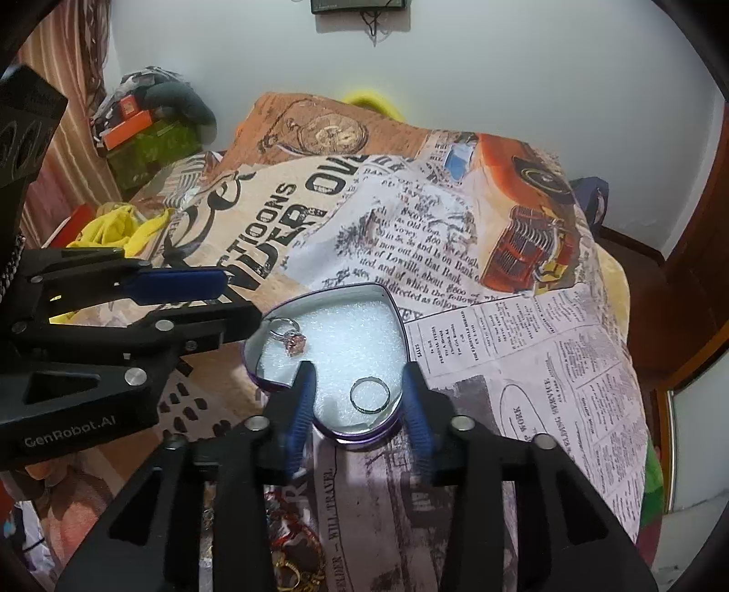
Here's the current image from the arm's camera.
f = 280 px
is the surface at (201, 299) behind the surface at (468, 460) depth-wise -> Yes
Work out how far the surface at (201, 299) is from the surface at (184, 433). Round it. -> Approx. 8 cm
Would you say the surface at (160, 226) is behind the surface at (591, 262), depth-wise, from the camera's view? -> Yes
Is the surface at (184, 433) set back farther from the camera than the surface at (561, 193)? -> No
Estimate the real-world distance between the surface at (591, 262) and the surface at (160, 226). Round it. -> Approx. 76 cm
depth of the surface at (392, 375)
Round it. -> Approx. 15 cm
